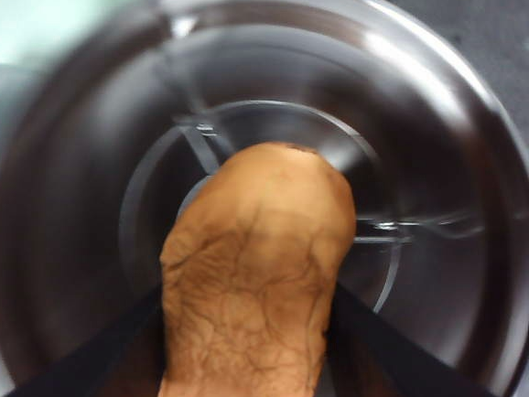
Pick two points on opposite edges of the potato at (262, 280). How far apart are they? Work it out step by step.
Physical size ≈ 4.3 cm
Edge pixels: (162, 277), (335, 283)
Apparent size = √((335 − 162)² + (283 − 277)²) = 173 px
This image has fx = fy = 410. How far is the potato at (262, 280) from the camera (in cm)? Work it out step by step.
Distance from the camera = focal length × physical size ÷ apparent size = 410 × 4.3 ÷ 173 = 10.2 cm
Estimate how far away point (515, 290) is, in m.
0.134
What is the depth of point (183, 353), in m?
0.100
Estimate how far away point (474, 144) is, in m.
0.143
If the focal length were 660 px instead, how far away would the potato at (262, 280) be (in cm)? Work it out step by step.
Distance from the camera = focal length × physical size ÷ apparent size = 660 × 4.3 ÷ 173 = 16.4 cm
